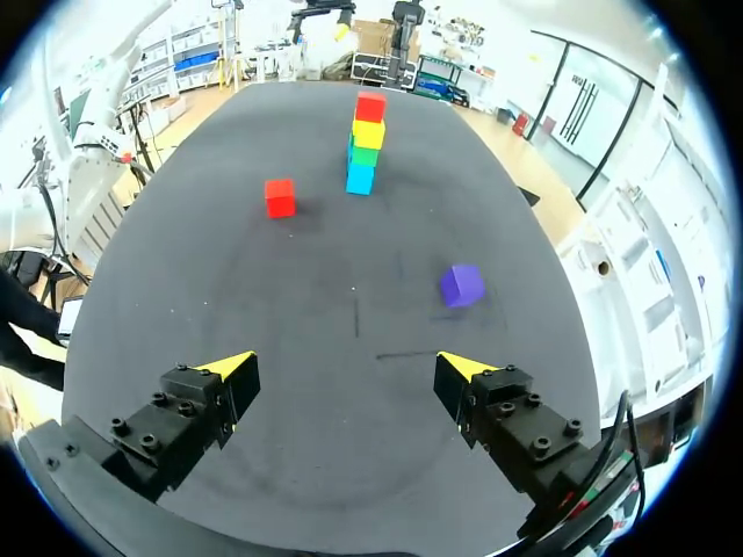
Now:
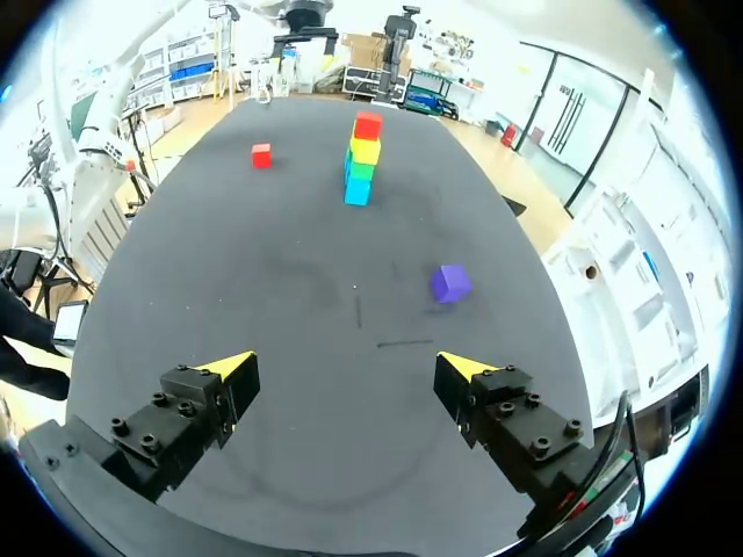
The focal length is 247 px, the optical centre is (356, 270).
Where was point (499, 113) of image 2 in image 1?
[511, 101]
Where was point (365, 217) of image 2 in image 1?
[368, 208]
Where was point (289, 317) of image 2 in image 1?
[282, 319]
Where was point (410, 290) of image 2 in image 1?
[416, 290]
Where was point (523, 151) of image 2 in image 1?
[534, 140]
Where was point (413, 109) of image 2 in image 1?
[423, 95]
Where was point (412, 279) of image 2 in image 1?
[419, 276]
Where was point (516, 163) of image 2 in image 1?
[527, 152]
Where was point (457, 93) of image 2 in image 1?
[468, 80]
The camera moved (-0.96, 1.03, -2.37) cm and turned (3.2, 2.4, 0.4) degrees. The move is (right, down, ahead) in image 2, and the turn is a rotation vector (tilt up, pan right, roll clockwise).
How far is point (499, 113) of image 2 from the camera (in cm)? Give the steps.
In image 1: (511, 101)
Lens distortion: too large to triangulate
Depth ≈ 336.9 cm
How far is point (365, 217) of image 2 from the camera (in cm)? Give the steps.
In image 1: (368, 208)
Lens distortion: small
Corrected for the turn = (368, 208) rotated by (-3.2, -2.4, -0.4) degrees = (357, 222)
Disparity in x = 357 − 365 = -8 px, too small to triangulate
Depth ≈ 31.7 cm
